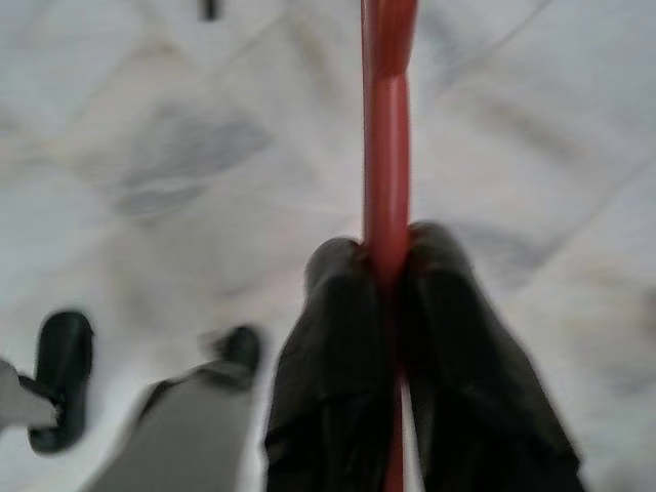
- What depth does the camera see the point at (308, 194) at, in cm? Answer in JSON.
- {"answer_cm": 61.5}
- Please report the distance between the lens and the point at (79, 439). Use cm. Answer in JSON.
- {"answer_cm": 58.1}
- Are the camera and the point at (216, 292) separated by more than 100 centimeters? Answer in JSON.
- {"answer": false}
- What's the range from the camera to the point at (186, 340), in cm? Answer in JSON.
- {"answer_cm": 59.6}
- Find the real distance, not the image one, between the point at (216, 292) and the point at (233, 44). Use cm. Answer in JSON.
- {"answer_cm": 37.4}
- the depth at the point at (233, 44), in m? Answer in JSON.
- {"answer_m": 0.612}
